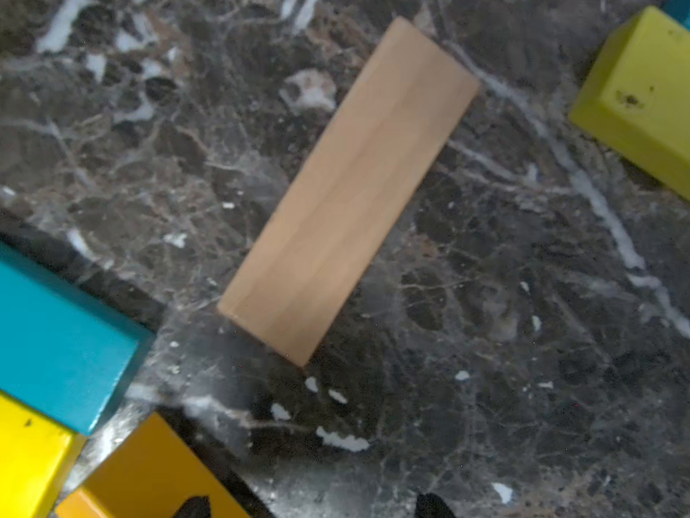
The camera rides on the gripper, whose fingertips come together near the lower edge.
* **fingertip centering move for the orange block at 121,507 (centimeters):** 4 to the left, 1 up
